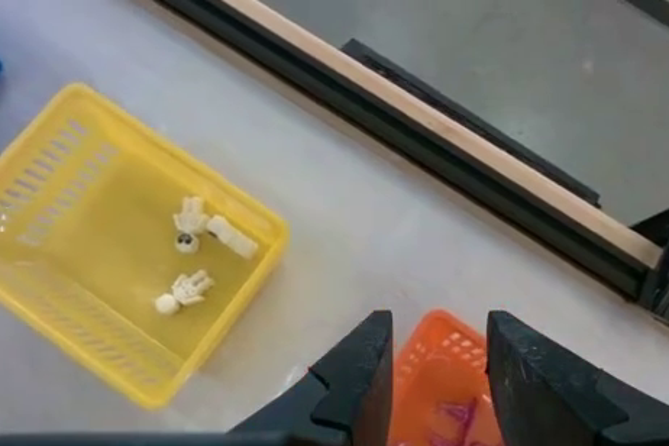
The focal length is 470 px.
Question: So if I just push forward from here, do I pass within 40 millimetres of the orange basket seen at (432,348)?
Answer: no

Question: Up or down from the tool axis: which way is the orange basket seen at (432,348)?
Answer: down

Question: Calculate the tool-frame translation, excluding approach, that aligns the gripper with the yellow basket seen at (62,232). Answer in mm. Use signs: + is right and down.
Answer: (-223, 30)

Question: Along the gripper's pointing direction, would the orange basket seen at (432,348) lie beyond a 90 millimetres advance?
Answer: yes

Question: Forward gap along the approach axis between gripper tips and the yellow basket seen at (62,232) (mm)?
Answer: 179

